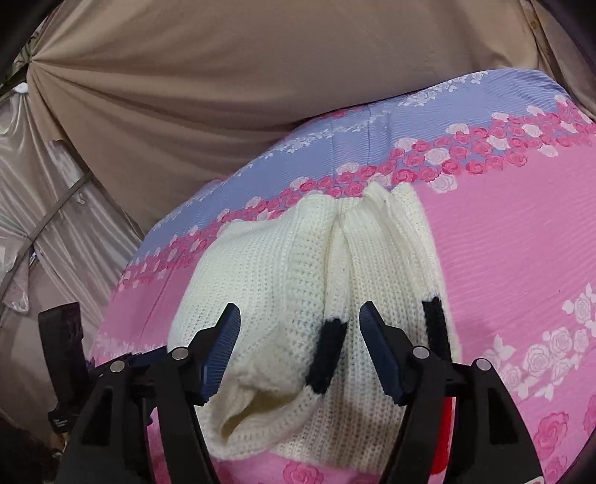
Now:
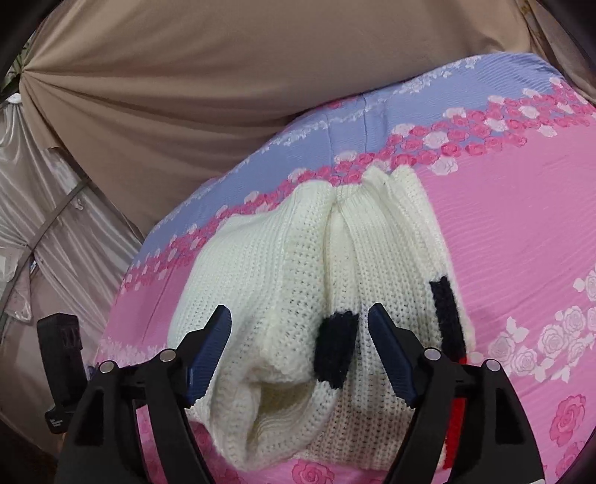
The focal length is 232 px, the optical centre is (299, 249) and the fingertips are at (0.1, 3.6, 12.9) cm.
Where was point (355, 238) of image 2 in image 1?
[354, 253]
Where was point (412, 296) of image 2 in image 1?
[405, 313]
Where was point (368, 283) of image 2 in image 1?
[364, 298]
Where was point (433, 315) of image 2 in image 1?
[424, 333]
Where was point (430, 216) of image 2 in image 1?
[427, 236]
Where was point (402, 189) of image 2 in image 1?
[402, 208]
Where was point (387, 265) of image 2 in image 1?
[383, 282]
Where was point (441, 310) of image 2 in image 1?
[432, 329]
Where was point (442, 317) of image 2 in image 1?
[432, 335]
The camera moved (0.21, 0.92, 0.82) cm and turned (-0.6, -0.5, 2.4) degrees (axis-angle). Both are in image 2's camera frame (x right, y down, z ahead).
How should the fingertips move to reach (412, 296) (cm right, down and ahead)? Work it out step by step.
Match in image 1: (405, 313)
Lens distortion: too large to triangulate
Depth ≈ 13.1 cm
Right of the camera ≈ 7.1 cm
Down from the camera ≈ 3.0 cm
From the fingertips = (right, down, depth) − fingertips = (7.1, 3.0, 13.1) − (0.1, 3.6, 12.9) = (7.0, -0.6, 0.2) cm
If I closed now, would that point be between the fingertips? no
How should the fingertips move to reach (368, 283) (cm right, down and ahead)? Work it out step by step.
Match in image 1: (364, 298)
Lens distortion: too large to triangulate
Depth ≈ 15.4 cm
Right of the camera ≈ 4.8 cm
Down from the camera ≈ 2.4 cm
From the fingertips = (right, down, depth) − fingertips = (4.8, 2.4, 15.4) − (0.1, 3.6, 12.9) = (4.7, -1.2, 2.5) cm
If I closed now, would that point be between the fingertips? no
